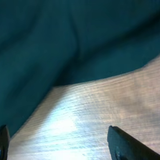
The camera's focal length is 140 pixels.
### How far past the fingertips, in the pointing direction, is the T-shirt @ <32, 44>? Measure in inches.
4.4 inches.

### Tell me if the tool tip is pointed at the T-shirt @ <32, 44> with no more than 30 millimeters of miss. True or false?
False.

